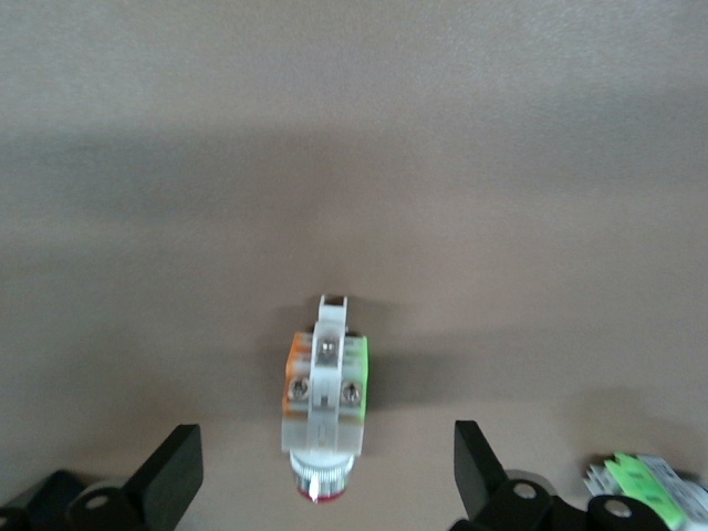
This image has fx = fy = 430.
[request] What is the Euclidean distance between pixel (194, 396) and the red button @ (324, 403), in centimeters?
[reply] 7.6 centimeters
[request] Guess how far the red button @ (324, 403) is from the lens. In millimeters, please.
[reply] 149 millimeters
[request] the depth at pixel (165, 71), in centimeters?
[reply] 14.1 centimeters
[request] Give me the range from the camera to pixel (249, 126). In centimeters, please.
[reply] 14.8 centimeters
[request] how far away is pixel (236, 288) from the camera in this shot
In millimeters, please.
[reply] 172 millimeters
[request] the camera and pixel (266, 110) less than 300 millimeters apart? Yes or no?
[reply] Yes
